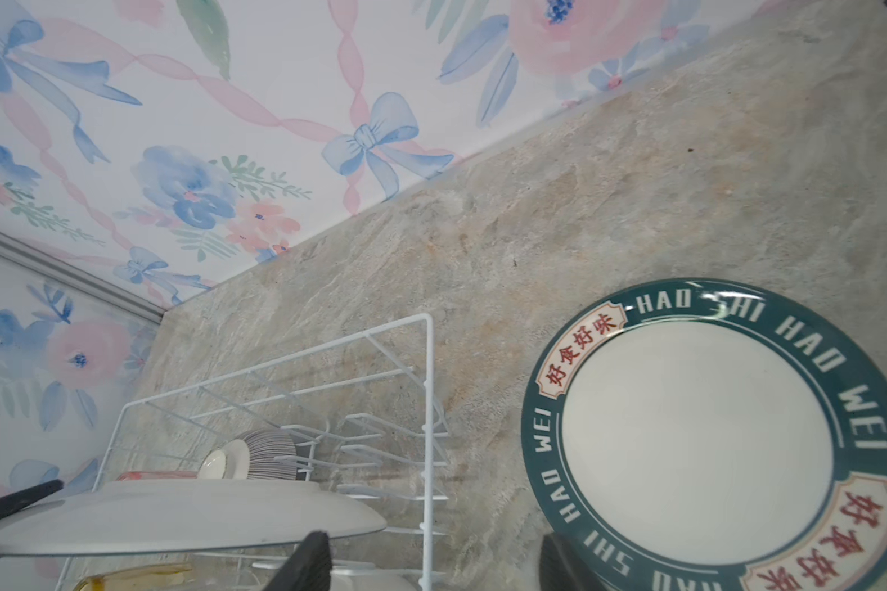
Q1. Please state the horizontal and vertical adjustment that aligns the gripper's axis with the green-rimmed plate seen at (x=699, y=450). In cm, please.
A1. To center the green-rimmed plate seen at (x=699, y=450) on the tool axis, the gripper moves 17 centimeters right and 8 centimeters down.

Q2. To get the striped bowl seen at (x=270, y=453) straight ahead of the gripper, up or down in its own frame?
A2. In the gripper's frame, pointing straight at the striped bowl seen at (x=270, y=453) requires the gripper to move down.

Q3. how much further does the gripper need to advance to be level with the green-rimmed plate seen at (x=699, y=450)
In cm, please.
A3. Along where the gripper points, the separation between its tips and the green-rimmed plate seen at (x=699, y=450) is 12 centimeters.

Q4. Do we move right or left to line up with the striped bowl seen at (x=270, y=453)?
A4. To center on the striped bowl seen at (x=270, y=453), the arm must translate left.

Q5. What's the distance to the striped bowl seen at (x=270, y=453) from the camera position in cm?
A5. The striped bowl seen at (x=270, y=453) is at a depth of 39 centimeters.

